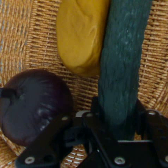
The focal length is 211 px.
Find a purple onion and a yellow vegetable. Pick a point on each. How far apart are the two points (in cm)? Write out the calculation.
Purple onion: pixel (32, 105), depth ≈ 19.9 cm
Yellow vegetable: pixel (79, 34), depth ≈ 19.9 cm
Offset in the image plane ≈ 8.0 cm
Depth offset = 19.9 − 19.9 = 0.0 cm
Distance = √(offset in the image plane² + depth offset²) = √(8.0² + 0.0²) = 8.0 cm
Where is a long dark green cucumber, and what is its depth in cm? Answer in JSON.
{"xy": [121, 59], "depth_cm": 15.6}
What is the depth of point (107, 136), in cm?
11.5
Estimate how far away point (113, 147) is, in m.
0.104
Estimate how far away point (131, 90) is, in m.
0.160
